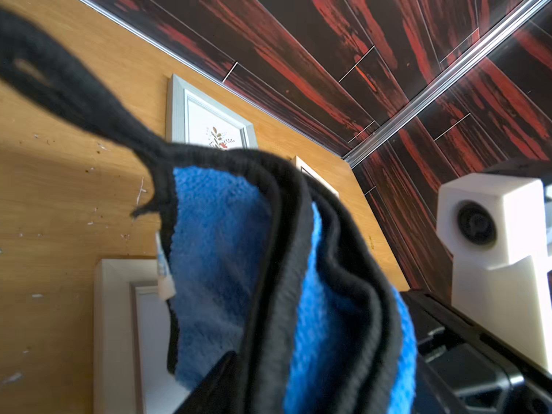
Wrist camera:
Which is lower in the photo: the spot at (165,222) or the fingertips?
the fingertips
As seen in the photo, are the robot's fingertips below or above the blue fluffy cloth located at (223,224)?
below
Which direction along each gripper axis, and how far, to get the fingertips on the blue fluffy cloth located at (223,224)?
3.0 centimetres left, 4.9 centimetres up, 1.2 centimetres forward
